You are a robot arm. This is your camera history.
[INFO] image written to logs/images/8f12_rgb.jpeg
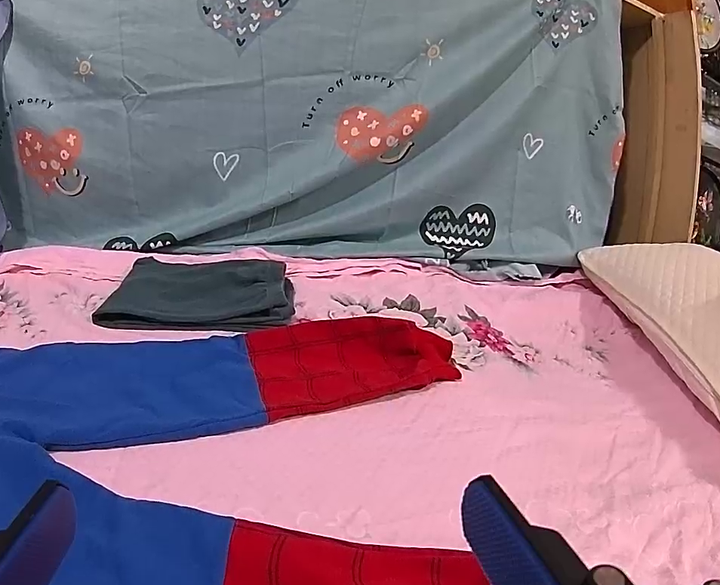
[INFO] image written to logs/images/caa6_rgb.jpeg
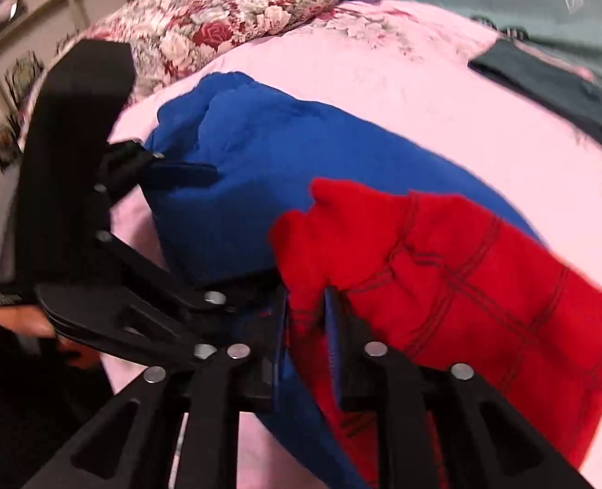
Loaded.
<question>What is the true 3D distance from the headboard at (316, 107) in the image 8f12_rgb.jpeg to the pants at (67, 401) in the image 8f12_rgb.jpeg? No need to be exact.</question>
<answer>Around 24in, point to point.</answer>
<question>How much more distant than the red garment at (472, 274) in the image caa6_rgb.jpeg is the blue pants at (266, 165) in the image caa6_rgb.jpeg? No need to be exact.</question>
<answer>Around 3in, I think.</answer>
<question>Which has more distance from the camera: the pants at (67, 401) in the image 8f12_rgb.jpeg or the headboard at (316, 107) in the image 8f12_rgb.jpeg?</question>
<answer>The headboard lies farther out.</answer>
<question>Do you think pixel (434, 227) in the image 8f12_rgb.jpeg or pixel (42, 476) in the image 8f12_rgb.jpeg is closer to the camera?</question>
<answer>Pixel (42, 476) in the image 8f12_rgb.jpeg, I think.</answer>
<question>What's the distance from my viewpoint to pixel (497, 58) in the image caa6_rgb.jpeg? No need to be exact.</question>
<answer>About 11in.</answer>
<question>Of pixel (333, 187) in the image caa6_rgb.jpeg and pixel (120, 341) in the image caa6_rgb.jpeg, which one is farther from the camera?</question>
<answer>Pixel (333, 187) in the image caa6_rgb.jpeg, I'd say.</answer>
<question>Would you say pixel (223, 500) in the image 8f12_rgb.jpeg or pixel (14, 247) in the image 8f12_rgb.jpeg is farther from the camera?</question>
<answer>That would be pixel (14, 247) in the image 8f12_rgb.jpeg.</answer>
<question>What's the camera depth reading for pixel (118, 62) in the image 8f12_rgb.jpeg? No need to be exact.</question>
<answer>Close to 26in.</answer>
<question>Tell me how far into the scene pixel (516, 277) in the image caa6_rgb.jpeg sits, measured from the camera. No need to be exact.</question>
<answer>It's about 4in away.</answer>
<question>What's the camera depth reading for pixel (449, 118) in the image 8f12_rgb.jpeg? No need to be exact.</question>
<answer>The depth is 31in.</answer>
